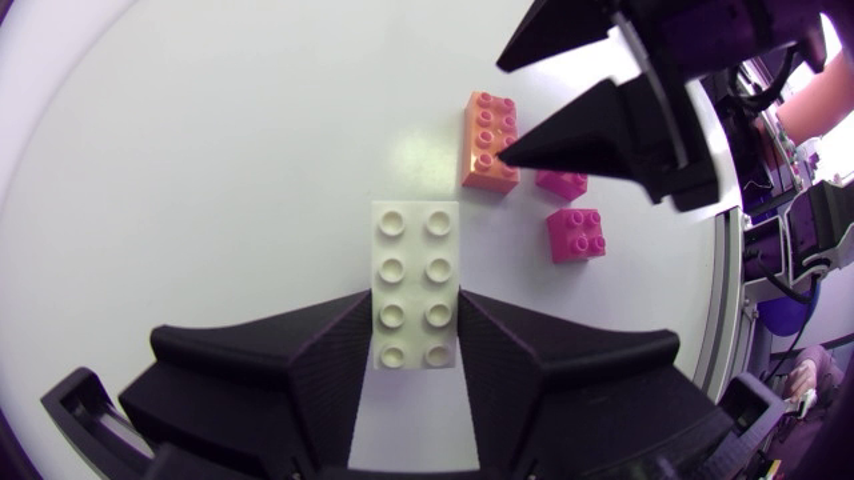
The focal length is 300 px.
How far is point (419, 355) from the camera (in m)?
0.106
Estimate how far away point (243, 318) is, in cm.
14.5
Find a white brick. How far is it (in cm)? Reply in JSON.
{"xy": [416, 283], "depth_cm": 10.9}
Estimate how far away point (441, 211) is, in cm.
11.1
